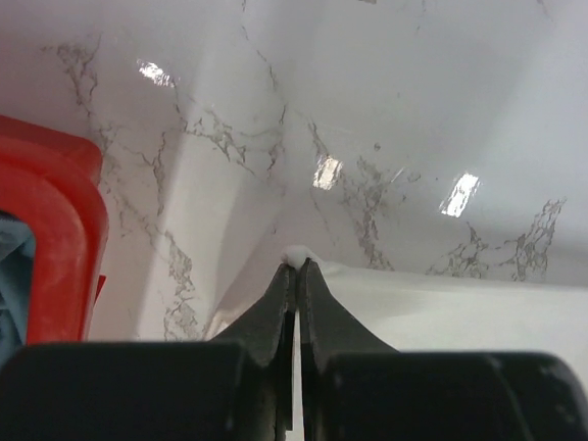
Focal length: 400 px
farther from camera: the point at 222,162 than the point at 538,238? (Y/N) N.
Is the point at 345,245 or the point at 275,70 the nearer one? The point at 275,70.
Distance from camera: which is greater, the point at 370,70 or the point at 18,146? The point at 370,70.
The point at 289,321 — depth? 9.4 centimeters.
